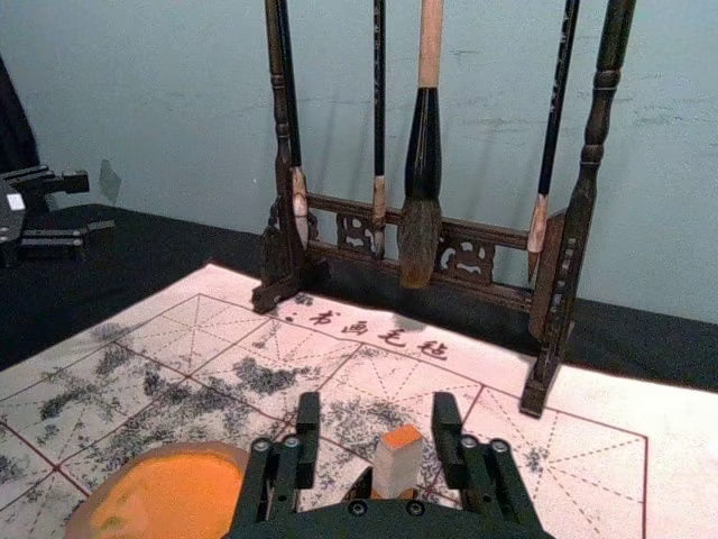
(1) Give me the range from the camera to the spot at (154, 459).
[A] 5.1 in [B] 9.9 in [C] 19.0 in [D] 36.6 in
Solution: [B] 9.9 in
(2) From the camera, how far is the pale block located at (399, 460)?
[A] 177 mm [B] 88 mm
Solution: [A] 177 mm
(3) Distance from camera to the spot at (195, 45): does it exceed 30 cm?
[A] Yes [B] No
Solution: [A] Yes
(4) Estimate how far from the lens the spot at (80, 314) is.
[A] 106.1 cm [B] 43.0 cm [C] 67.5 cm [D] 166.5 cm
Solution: [B] 43.0 cm
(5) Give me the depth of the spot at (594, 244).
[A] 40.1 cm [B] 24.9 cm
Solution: [A] 40.1 cm
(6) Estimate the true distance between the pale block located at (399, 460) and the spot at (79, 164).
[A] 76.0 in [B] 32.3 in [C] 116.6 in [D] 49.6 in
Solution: [B] 32.3 in
